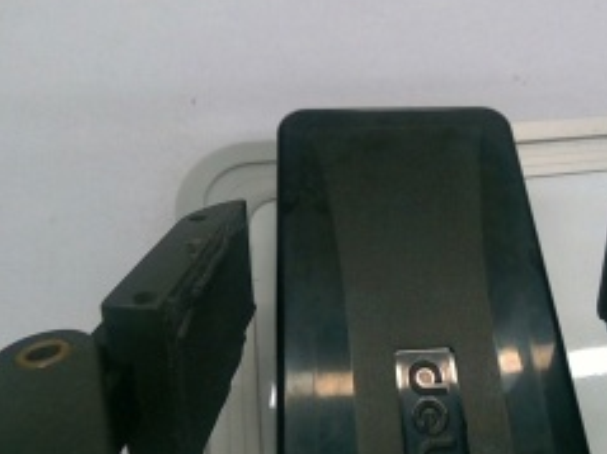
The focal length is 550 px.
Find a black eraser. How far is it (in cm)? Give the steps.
Pixel: (410, 346)
Edge pixels: (280, 322), (552, 322)
Size in pixels = 552 - 280 = 272 px
True size ~ 4.4 cm
Depth = focal length * true size / size in pixels = 550 * 4.4 / 272 = 8.9 cm
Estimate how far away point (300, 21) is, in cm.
18.2
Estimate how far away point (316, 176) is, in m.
0.091
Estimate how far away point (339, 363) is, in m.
0.090
